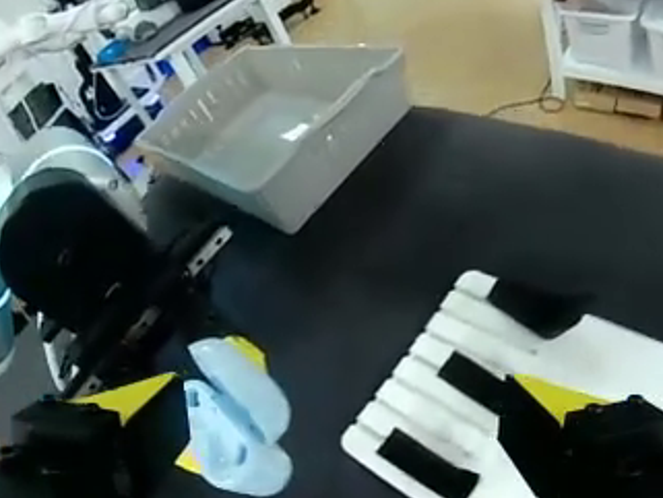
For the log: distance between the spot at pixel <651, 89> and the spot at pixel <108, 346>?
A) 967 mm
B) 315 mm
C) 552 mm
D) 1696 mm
D) 1696 mm
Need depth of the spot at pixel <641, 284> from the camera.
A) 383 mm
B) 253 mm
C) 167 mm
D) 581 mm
B) 253 mm
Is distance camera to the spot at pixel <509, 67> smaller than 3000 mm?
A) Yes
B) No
A) Yes
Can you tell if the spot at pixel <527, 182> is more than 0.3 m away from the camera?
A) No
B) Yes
B) Yes
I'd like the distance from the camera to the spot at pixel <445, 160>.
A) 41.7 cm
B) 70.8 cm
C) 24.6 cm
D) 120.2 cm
A) 41.7 cm
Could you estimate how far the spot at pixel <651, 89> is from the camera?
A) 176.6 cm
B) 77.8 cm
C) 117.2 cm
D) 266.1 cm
C) 117.2 cm
